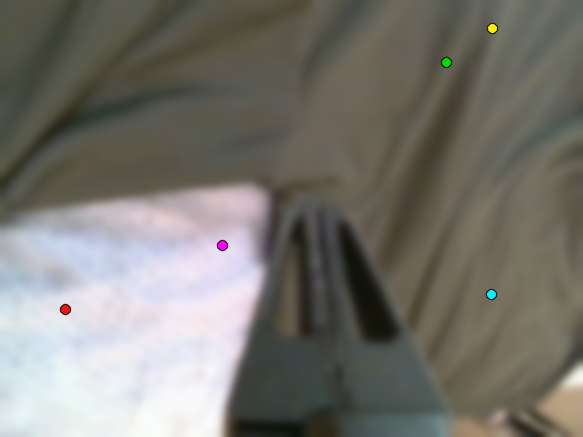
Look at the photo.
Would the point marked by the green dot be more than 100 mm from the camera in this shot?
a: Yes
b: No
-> a: Yes
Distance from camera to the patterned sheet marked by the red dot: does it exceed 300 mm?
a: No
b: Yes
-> a: No
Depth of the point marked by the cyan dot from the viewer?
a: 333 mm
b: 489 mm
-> a: 333 mm
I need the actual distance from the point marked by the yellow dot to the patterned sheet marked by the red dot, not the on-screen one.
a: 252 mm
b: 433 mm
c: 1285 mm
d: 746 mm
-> a: 252 mm
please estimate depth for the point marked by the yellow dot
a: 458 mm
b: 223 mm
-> b: 223 mm
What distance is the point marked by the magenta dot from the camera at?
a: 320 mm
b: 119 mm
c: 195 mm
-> c: 195 mm
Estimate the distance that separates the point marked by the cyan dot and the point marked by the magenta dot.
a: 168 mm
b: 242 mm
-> b: 242 mm
